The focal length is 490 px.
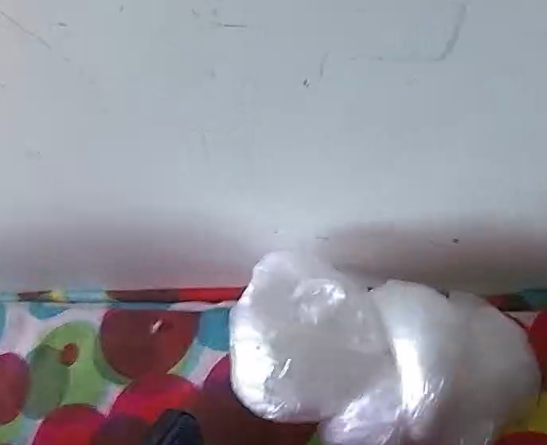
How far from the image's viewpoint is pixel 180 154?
4.90 inches

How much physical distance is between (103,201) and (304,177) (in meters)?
0.06

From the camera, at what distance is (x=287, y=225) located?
0.14 m

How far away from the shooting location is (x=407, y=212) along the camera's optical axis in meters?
0.13

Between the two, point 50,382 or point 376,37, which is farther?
point 50,382

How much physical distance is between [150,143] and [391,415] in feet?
0.28

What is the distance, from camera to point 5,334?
158 mm

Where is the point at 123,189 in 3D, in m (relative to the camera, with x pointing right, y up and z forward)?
(-0.044, 0.010, 0.137)

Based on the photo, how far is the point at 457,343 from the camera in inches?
3.76

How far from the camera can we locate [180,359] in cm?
13.6

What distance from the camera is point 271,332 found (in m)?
0.10

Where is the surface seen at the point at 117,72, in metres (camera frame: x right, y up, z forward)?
(-0.037, 0.034, 0.105)

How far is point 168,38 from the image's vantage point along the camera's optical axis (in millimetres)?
97

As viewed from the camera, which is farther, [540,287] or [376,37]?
[540,287]

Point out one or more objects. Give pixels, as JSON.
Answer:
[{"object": "crumpled clear bag", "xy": [377, 369]}]

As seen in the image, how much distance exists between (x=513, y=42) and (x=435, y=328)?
61 mm

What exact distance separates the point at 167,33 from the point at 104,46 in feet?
0.05
